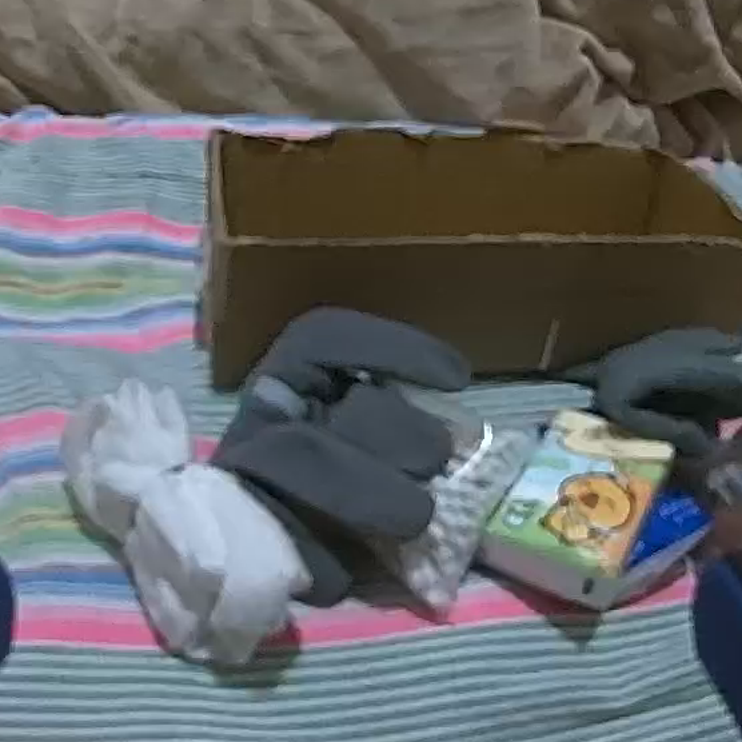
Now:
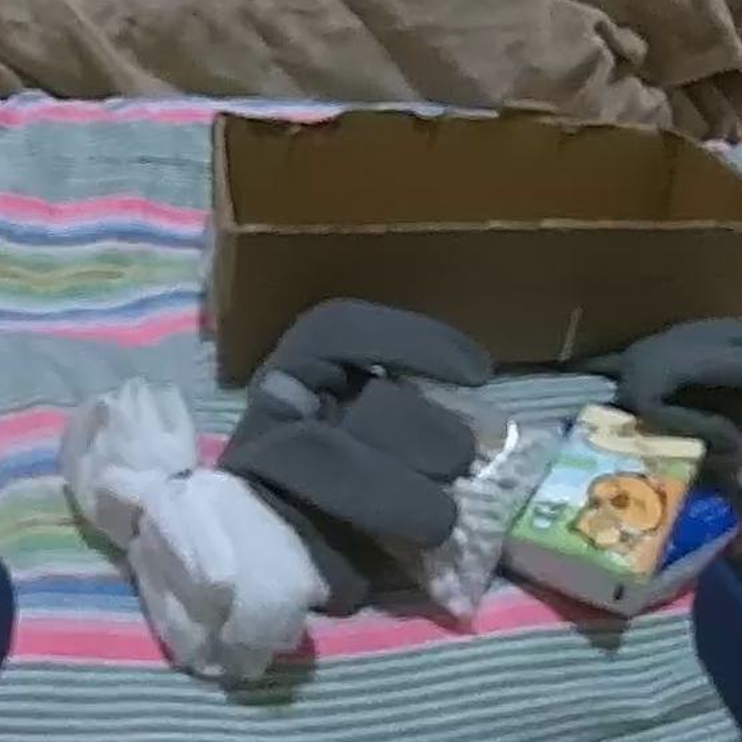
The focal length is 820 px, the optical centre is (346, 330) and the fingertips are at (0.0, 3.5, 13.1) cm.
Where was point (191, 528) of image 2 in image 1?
[185, 521]
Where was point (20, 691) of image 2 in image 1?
[20, 673]
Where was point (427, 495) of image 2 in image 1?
[408, 493]
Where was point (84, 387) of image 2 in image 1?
[85, 390]
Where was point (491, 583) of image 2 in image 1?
[467, 577]
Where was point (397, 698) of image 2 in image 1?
[376, 683]
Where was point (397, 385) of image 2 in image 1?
[380, 389]
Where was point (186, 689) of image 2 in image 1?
[177, 672]
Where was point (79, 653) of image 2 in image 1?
[76, 637]
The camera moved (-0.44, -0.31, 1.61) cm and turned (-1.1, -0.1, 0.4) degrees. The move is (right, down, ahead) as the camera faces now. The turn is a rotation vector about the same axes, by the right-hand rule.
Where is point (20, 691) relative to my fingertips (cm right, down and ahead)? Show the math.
Same point in image 1: (20, 673)
Lens distortion: too large to triangulate
Estimated depth ≈ 20.2 cm
Right of the camera ≈ -9.2 cm
Down from the camera ≈ 10.2 cm
Offset = (right, down, depth) - fingertips = (-9.2, 10.2, 20.2) - (0.0, 3.5, 13.1) = (-9.2, 6.7, 7.1) cm
Between the fingers? no
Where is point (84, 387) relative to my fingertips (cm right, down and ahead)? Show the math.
Same point in image 1: (85, 390)
Lens distortion: too large to triangulate
Estimated depth ≈ 30.1 cm
Right of the camera ≈ -10.0 cm
Down from the camera ≈ 2.2 cm
Offset = (right, down, depth) - fingertips = (-10.0, 2.2, 30.1) - (0.0, 3.5, 13.1) = (-10.0, -1.3, 17.0) cm
Between the fingers? no
